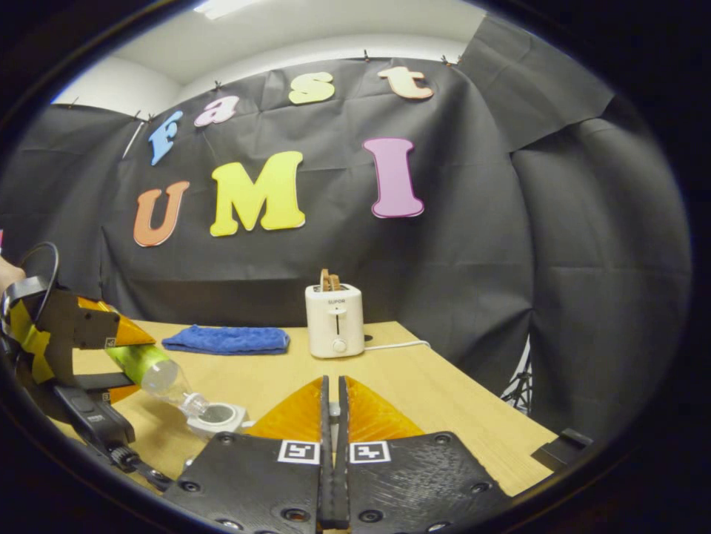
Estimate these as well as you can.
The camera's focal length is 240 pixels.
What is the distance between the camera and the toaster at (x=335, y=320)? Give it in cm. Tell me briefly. Estimated at 49.6 cm.
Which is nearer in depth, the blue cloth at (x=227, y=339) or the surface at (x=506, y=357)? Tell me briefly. The blue cloth at (x=227, y=339) is in front.
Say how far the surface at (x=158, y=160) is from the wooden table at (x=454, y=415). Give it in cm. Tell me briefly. They're about 145.9 cm apart.
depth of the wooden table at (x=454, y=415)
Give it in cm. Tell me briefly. 25.0 cm from the camera.
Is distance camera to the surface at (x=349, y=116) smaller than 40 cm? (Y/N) N
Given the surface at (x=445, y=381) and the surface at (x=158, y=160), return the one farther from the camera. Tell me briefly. The surface at (x=158, y=160), I'd say.
